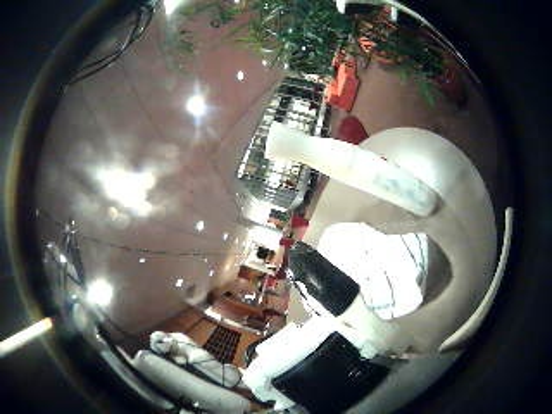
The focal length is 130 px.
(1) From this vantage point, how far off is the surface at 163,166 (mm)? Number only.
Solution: 1738
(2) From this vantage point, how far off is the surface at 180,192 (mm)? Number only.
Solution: 2290
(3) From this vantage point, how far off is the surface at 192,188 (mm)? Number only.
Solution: 2610
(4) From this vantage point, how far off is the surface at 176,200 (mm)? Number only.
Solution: 2253
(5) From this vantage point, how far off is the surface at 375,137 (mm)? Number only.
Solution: 324
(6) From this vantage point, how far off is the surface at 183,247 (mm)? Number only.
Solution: 2690
